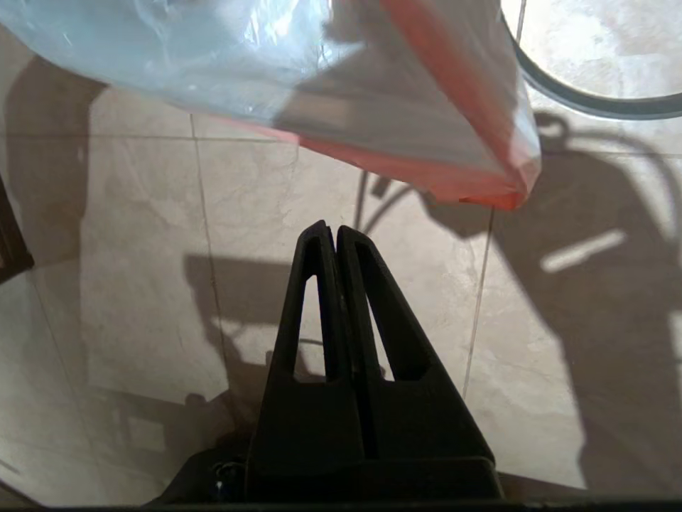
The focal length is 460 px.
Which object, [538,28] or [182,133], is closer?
[538,28]

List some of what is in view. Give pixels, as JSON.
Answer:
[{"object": "grey ring", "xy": [597, 107]}]

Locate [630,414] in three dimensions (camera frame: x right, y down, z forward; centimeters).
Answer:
(29.4, 16.2, 49.3)

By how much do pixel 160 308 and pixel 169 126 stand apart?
24.9cm

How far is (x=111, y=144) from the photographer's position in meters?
0.51

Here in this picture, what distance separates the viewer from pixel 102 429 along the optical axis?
29.91 inches

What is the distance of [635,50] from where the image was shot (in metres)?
0.36

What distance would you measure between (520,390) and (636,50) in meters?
0.34

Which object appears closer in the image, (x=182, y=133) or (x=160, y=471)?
(x=182, y=133)

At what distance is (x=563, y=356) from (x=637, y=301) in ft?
0.28

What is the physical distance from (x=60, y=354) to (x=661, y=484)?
0.82 metres

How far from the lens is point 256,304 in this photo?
0.55 metres

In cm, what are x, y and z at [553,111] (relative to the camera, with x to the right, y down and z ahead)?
(17.1, -11.7, 38.7)

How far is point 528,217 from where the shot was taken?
1.403 feet

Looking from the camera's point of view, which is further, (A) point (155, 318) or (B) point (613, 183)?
(A) point (155, 318)

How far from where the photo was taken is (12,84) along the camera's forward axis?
1.645 ft

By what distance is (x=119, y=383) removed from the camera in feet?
2.27

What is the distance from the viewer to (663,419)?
0.49m
